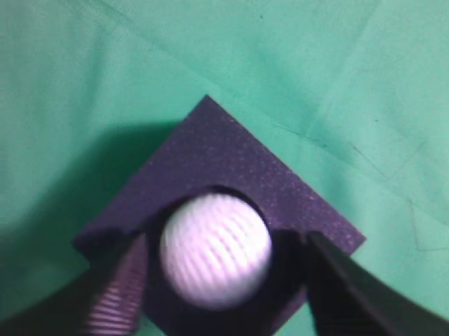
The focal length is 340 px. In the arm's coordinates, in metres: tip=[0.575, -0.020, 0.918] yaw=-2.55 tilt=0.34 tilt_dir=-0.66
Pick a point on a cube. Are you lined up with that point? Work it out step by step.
Cube: at (245, 169)
Spot straight below the gripper: (222, 227)
Error right in the picture ≈ 0.008 m
Error up in the picture ≈ 0.020 m
Picture right, in the arm's axes = (cos(yaw), sin(yaw)) = (cos(-2.55), sin(-2.55)) = (-0.830, -0.558)
Picture up, in the arm's axes = (-sin(yaw), cos(yaw)) = (0.558, -0.830)
Move = error right × picture right + error up × picture up = 0.008 × (-0.830, -0.558) + 0.020 × (0.558, -0.830) = (0.005, -0.021) m
Goal = tip + move = (0.575, -0.020) + (0.005, -0.021) = (0.580, -0.041) m
Distance to move = √(0.005² + (-0.021)²) = 0.022 m
Lined up (within 0.02 m)? 0.022 ≥ 0.02, so no
